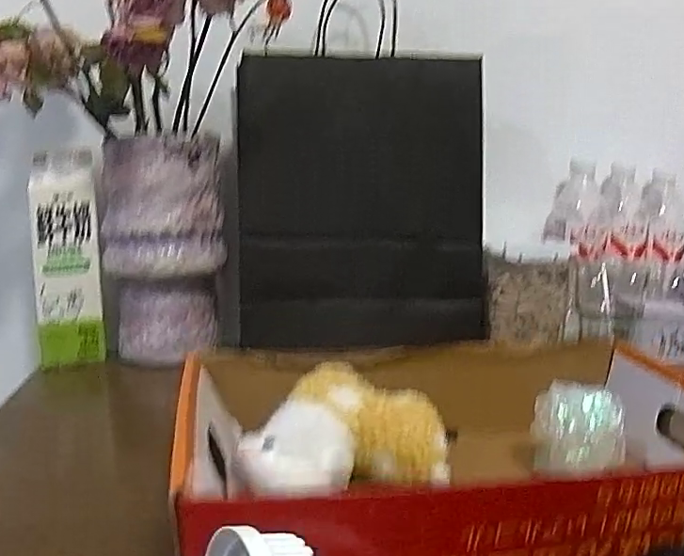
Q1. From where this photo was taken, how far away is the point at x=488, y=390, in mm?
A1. ~513 millimeters.

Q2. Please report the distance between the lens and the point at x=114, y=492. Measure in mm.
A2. ~417 millimeters.

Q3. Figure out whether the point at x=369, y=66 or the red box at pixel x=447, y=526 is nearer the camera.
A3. The red box at pixel x=447, y=526.

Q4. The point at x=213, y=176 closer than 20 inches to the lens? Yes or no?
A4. No.

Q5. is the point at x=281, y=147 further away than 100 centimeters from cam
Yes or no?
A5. No.

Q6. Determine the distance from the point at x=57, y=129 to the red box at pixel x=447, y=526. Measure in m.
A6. ~0.691 meters.

